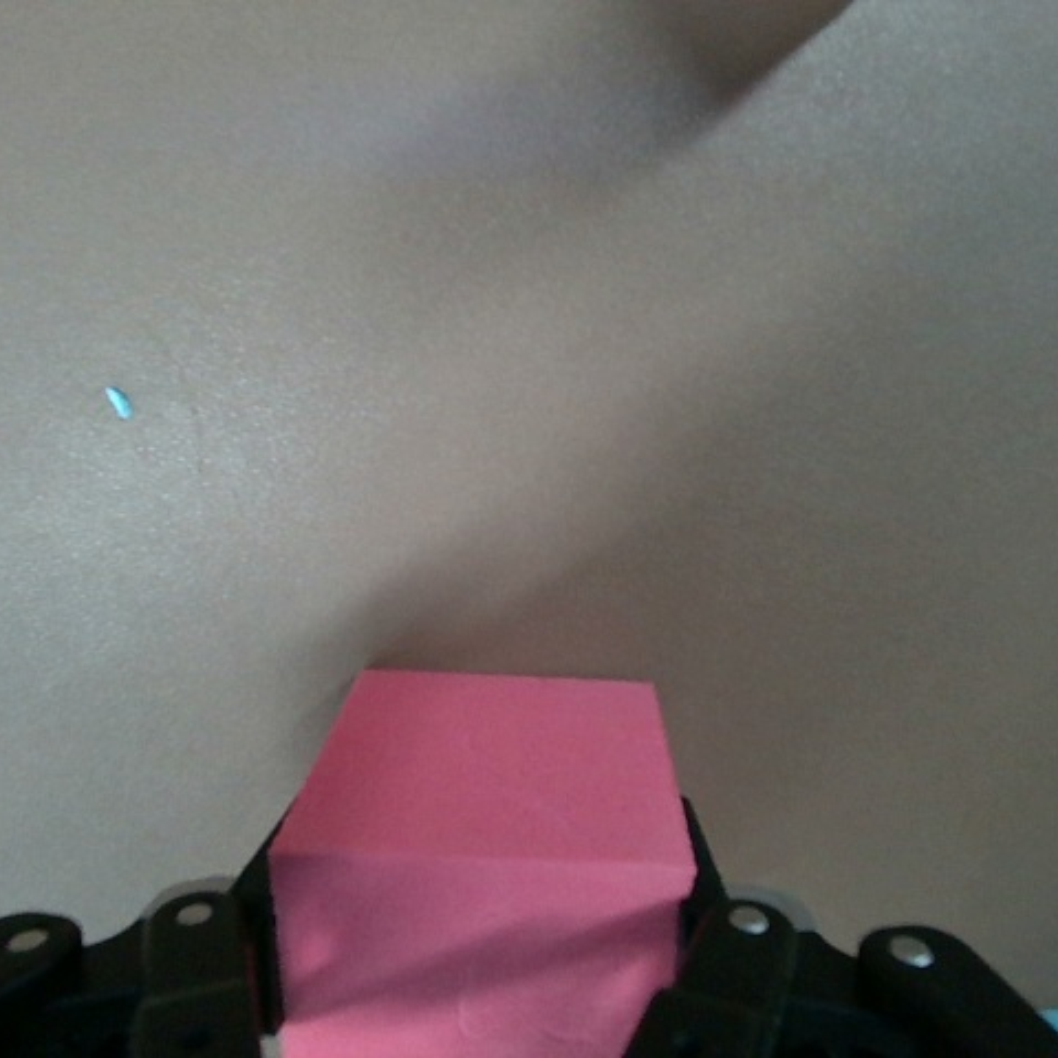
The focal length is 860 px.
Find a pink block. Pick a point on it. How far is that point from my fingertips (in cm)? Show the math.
Where the fingertips would meet: at (493, 861), depth ≈ 16.4 cm
Pink block: at (483, 869), depth ≈ 11.9 cm
Forward = object depth − fingertip depth = 11.9 − 16.4 = -4.5 cm
Right of the fingertips ≈ 0.2 cm
Down from the fingertips ≈ -1.6 cm
Total distance = √(forward² + right² + down²) = √((-4.5)² + 0.2² + (-1.6)²) = 4.8 cm
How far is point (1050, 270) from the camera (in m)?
0.16
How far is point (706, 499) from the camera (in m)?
0.17
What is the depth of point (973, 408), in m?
0.16
